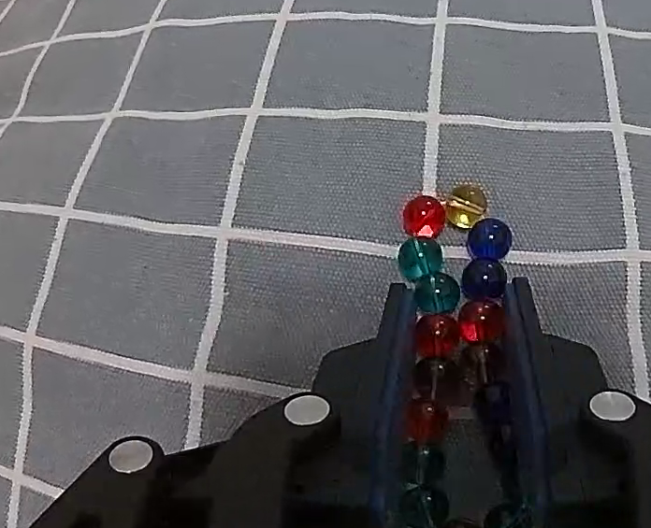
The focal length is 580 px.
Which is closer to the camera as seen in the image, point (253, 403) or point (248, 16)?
point (253, 403)

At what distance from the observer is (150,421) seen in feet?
0.413

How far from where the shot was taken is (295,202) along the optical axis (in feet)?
0.464

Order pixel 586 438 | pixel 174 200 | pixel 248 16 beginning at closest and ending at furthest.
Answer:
pixel 586 438 → pixel 174 200 → pixel 248 16

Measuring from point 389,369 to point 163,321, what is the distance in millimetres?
69

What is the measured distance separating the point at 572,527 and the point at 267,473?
3.8 centimetres

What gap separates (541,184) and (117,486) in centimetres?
11.3

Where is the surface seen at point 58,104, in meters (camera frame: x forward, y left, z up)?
(0.175, 0.093, 0.049)

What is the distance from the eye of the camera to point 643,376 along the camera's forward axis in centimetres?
10.9

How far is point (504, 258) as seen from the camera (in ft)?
0.415

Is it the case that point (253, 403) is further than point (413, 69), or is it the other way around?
point (413, 69)

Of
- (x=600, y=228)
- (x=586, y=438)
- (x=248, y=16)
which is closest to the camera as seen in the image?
(x=586, y=438)

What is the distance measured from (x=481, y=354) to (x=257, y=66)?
4.16 inches

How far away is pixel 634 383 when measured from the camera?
0.109 m

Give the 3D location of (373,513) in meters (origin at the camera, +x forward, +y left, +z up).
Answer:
(0.065, -0.004, -0.031)

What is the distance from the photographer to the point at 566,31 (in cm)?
14.9

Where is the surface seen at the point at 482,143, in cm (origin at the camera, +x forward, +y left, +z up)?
(13.9, -3.9, 3.0)

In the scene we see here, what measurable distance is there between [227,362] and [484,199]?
70 millimetres

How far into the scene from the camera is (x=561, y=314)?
11.9cm

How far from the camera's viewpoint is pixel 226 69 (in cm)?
16.4

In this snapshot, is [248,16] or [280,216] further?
[248,16]

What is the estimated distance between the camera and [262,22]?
0.559ft
